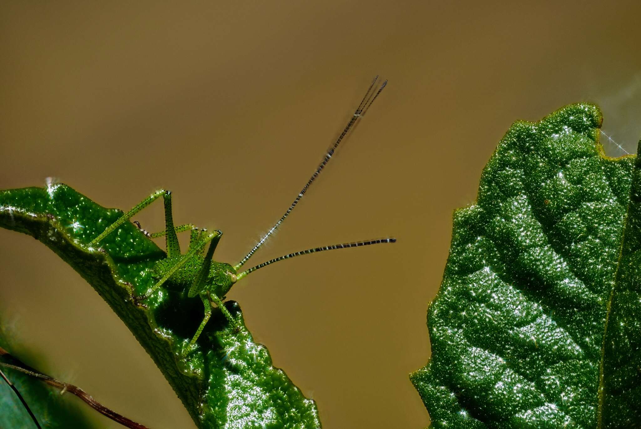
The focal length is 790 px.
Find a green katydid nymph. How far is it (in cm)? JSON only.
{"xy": [223, 273], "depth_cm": 5.7}
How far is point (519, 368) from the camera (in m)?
0.041
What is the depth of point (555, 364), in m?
0.041
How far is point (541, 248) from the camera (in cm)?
4.2
